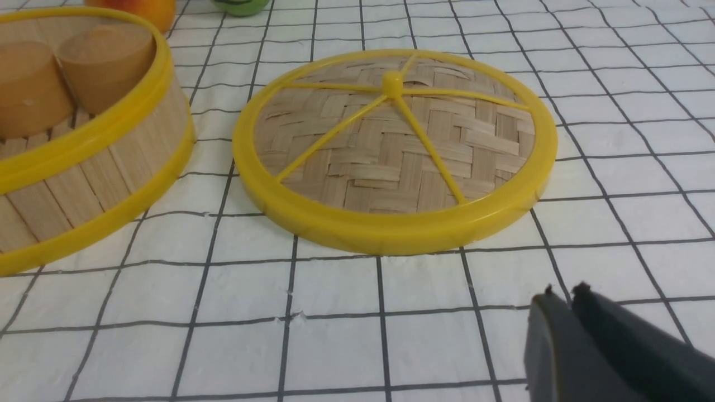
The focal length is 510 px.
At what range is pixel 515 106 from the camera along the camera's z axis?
35.7 centimetres

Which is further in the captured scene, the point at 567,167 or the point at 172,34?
the point at 172,34

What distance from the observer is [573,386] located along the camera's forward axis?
81mm

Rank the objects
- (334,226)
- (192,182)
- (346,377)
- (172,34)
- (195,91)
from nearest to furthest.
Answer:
(346,377), (334,226), (192,182), (195,91), (172,34)

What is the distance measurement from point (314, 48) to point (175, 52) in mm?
136

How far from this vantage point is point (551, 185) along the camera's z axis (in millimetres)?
332

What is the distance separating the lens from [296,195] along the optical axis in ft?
1.013

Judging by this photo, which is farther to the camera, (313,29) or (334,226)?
(313,29)

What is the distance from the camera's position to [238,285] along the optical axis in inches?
11.39

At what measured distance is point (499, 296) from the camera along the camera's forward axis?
272 mm

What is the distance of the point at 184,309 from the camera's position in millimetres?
280

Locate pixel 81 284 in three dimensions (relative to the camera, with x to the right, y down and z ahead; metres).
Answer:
(-0.161, 0.047, 0.296)

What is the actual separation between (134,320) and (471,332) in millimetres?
180

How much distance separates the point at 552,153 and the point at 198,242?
23.2cm

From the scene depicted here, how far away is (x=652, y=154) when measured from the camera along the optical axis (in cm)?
34.7

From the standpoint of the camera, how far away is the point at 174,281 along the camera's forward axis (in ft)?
0.964

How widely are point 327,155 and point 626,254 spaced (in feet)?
0.610

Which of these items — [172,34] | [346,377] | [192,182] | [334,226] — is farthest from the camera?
[172,34]

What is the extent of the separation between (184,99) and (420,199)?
0.644 ft

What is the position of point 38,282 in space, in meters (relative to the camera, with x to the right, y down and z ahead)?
(-0.188, 0.046, 0.299)

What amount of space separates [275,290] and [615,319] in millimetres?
209

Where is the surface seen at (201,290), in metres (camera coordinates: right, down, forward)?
(-0.089, 0.049, 0.288)

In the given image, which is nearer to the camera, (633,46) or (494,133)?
(494,133)
